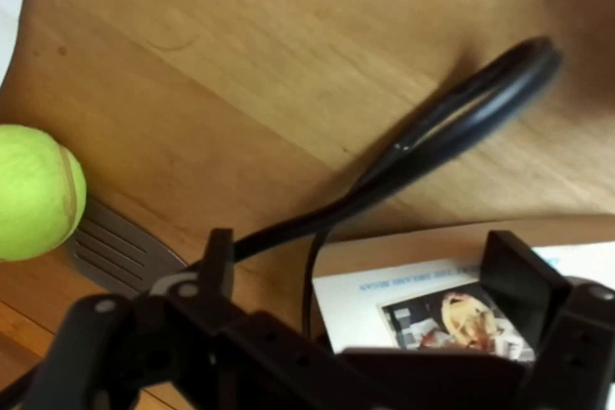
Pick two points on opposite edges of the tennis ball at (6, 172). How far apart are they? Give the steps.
True span: about 5.8 cm
Endpoints: (6, 124), (6, 261)
Apparent span = 261 - 124 = 137 px
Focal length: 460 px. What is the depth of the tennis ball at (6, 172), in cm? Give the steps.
Distance = focal length * true span / apparent span = 460 * 5.8 / 137 = 19.5 cm
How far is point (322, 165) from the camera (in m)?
0.185
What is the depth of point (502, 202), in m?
0.165
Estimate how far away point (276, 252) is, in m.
0.222
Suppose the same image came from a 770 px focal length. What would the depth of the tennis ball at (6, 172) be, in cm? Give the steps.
Distance = focal length * true span / apparent span = 770 * 5.8 / 137 = 32.6 cm
